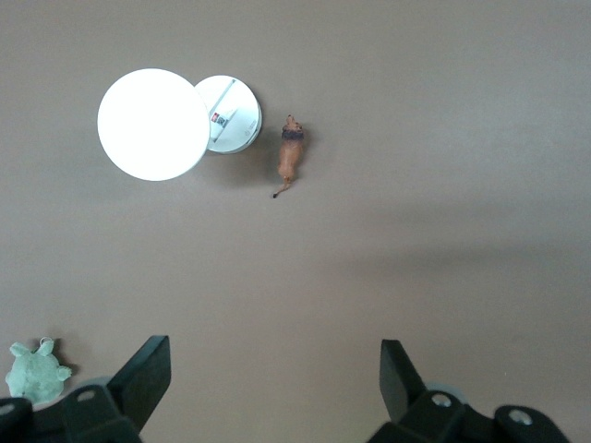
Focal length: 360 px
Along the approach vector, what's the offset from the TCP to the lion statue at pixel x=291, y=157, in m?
0.393
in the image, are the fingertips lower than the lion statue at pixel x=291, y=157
yes
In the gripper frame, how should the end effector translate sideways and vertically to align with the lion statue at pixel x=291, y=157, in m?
left by 0.001 / up by 0.132
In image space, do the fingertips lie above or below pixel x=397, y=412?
above
